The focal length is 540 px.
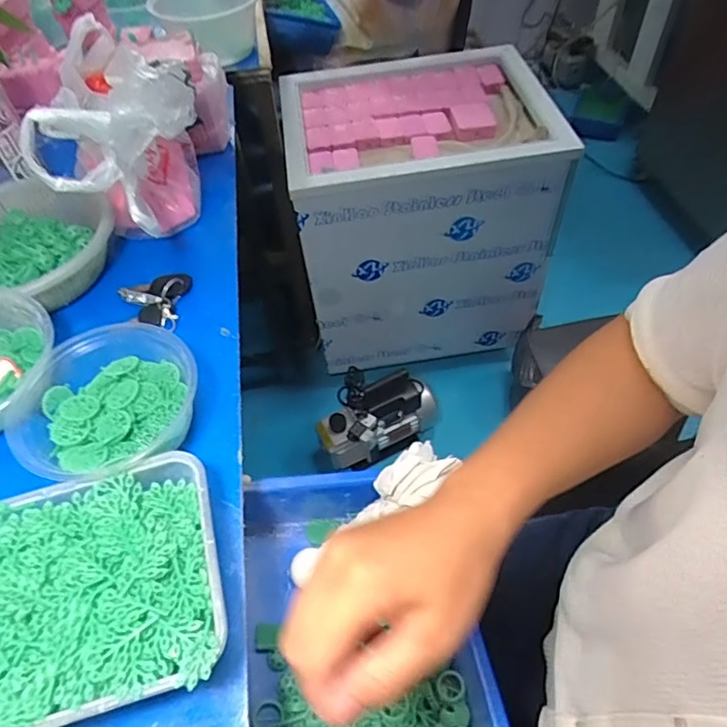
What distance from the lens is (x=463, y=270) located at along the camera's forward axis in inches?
43.45

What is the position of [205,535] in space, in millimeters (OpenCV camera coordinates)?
(-100, 109, 341)

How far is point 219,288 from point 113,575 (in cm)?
29.7

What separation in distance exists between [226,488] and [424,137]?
0.81 meters

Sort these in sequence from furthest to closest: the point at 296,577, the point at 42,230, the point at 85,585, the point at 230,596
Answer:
the point at 42,230 → the point at 296,577 → the point at 230,596 → the point at 85,585

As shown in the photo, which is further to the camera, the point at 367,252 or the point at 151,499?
the point at 367,252

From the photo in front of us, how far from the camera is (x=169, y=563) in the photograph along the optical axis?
33.7cm

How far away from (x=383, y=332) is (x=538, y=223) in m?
0.40

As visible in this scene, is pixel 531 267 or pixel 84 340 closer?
pixel 84 340

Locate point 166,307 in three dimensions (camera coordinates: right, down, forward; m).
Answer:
(-0.190, -0.054, 0.518)

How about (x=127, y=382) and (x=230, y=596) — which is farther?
(x=127, y=382)

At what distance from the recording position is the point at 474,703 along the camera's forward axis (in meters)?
0.42

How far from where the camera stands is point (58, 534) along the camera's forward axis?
0.35 m

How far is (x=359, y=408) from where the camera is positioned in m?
1.10

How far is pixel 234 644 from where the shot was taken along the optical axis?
348 millimetres

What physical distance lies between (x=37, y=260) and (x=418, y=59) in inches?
36.26

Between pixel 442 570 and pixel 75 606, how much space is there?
0.736 ft

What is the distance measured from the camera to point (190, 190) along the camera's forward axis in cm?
60.0

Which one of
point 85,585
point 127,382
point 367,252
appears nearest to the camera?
point 85,585

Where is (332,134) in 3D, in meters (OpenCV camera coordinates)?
(-0.059, -0.438, 1.028)

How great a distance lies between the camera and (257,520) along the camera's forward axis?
524 mm

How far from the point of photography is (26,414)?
411 millimetres

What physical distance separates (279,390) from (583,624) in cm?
105.5
